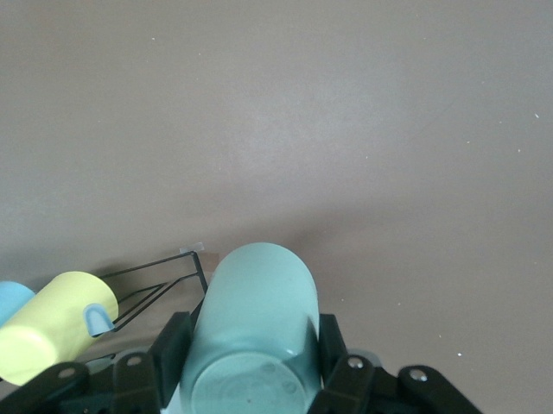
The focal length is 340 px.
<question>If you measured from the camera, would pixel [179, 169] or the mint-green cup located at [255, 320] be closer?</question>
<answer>The mint-green cup located at [255, 320]</answer>
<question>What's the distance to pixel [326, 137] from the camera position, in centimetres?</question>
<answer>About 39.1 centimetres</answer>
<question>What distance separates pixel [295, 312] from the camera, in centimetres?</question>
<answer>About 14.2 centimetres</answer>
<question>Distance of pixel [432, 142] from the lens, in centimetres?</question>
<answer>About 38.6 centimetres</answer>
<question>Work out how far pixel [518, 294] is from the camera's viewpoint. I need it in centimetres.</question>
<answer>About 40.0 centimetres</answer>
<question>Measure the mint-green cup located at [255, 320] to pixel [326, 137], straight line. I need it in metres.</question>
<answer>About 0.298 metres</answer>
